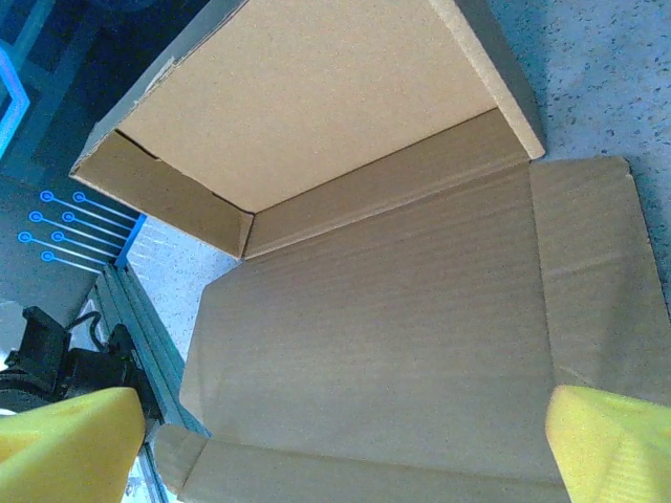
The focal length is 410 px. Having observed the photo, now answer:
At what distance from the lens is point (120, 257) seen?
72.7 cm

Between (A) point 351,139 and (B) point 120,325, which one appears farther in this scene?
(B) point 120,325

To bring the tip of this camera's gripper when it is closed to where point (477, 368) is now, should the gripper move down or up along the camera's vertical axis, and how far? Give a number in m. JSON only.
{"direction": "down", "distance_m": 0.023}

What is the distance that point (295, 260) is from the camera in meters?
0.349

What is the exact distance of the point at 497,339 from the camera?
208mm

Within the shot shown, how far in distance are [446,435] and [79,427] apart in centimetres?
18.0

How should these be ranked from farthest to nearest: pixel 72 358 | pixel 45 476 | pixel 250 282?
pixel 72 358
pixel 250 282
pixel 45 476

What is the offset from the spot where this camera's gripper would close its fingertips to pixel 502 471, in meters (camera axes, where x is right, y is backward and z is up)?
(0.074, -0.092, -0.063)

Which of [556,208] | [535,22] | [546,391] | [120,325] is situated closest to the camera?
[546,391]

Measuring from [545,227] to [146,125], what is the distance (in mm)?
278

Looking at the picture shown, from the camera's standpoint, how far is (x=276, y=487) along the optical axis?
272mm

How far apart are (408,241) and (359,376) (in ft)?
0.305

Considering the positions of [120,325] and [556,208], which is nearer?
[556,208]

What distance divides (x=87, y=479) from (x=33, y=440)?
0.014 m

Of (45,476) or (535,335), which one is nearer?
(45,476)

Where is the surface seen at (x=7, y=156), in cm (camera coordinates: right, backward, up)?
(-49.0, -60.5, 14.8)

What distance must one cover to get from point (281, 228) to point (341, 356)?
0.150 metres

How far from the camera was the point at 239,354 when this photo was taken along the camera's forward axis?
1.163ft

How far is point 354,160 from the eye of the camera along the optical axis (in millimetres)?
326

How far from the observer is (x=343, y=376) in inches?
10.53

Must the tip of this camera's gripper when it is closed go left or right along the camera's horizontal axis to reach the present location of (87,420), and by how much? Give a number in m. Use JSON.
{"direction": "left", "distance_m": 0.048}

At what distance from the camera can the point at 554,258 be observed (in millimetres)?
204

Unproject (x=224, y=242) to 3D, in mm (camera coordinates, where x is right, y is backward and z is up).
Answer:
(-108, -396, 13)

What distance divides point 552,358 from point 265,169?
0.254 m

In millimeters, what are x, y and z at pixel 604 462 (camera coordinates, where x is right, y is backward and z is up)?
(49, -75, -38)

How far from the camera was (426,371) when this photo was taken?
9.00 inches

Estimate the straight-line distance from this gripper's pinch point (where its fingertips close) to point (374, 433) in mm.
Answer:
160
